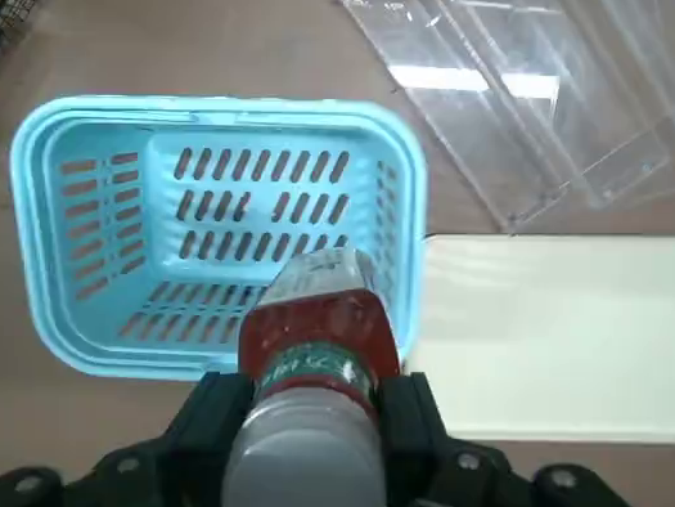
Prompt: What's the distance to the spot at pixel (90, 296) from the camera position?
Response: About 469 millimeters.

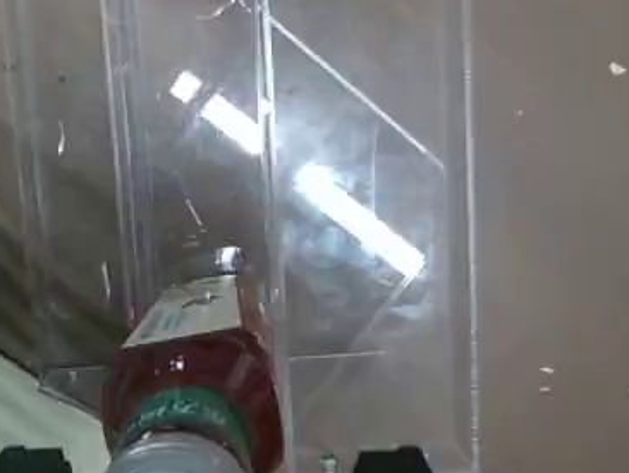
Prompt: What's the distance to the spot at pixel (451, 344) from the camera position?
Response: About 446 millimeters.

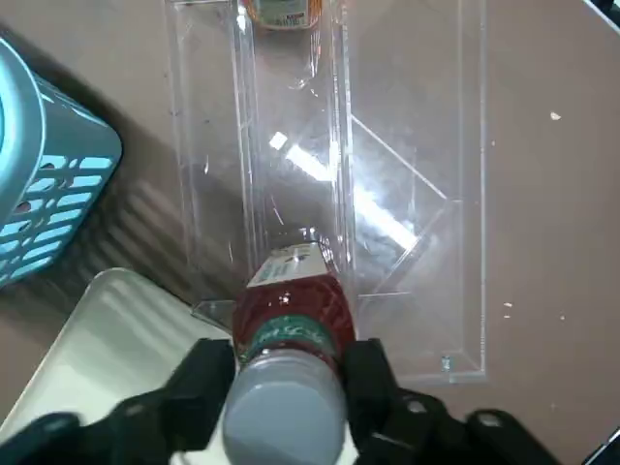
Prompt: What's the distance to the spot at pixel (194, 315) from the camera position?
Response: About 395 millimeters.

